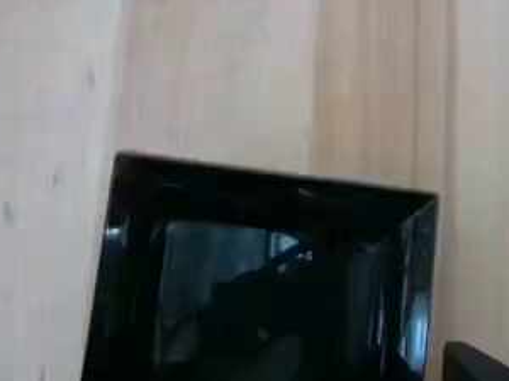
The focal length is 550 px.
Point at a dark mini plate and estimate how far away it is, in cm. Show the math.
Location: (255, 256)
Endpoints: (92, 315), (425, 360)
Size in the image = sqrt((425 - 92)^2 + (360 - 315)^2) = 336 px
Actual size ≈ 6.3 cm
Depth = focal length * actual size / size in the image = 550 * 6.3 / 336 = 10.3 cm
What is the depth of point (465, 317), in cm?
12.7
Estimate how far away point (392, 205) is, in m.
0.110
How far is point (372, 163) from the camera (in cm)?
12.8
